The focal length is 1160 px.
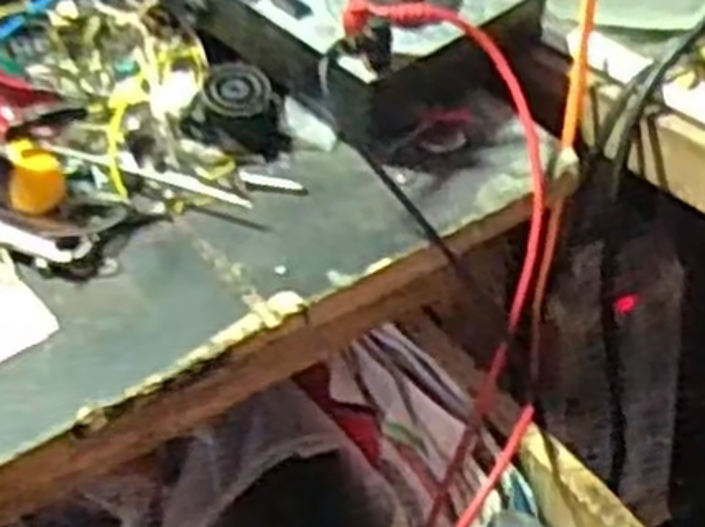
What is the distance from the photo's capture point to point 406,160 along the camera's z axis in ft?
1.58

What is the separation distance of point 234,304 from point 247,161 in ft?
0.27

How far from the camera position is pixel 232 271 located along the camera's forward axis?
1.436 ft

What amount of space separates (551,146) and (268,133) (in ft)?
0.39

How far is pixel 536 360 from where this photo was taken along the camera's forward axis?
1.852 ft

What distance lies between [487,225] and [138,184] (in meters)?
0.14

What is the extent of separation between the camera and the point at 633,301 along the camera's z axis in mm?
563

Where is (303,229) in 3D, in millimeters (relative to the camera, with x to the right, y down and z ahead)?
(-19, -13, 454)

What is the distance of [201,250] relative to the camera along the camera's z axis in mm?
451

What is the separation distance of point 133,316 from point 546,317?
0.704 ft

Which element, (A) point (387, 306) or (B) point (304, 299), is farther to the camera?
(A) point (387, 306)

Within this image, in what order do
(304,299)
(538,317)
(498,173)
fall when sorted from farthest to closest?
1. (538,317)
2. (498,173)
3. (304,299)

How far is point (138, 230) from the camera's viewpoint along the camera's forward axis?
0.46 meters

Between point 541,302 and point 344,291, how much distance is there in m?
0.15

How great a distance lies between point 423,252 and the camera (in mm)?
438

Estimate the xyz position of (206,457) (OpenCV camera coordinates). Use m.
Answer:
(-0.061, 0.081, 0.484)

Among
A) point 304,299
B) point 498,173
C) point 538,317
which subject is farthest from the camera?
point 538,317

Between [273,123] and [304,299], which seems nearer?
[304,299]

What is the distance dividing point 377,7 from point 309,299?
0.12 m

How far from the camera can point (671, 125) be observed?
0.47 meters

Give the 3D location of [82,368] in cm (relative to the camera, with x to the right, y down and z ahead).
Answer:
(-9.6, 3.7, 41.4)

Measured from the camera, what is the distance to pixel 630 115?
480 millimetres

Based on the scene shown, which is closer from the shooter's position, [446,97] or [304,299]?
[304,299]
